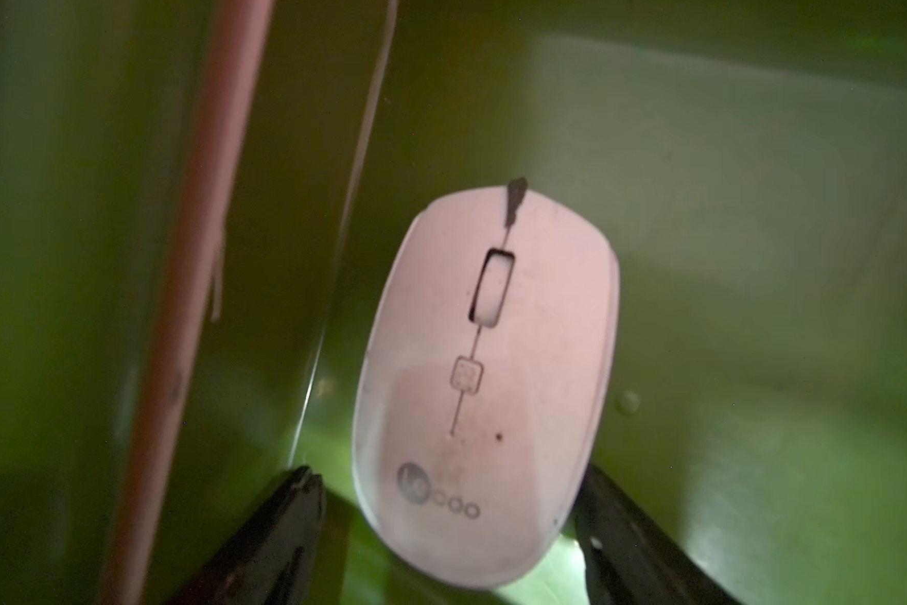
Query: Tell me the gap between the fingertips and the silver oval plastic mouse.
[A] 3.6 centimeters [B] 9.6 centimeters [C] 5.8 centimeters
Result: A
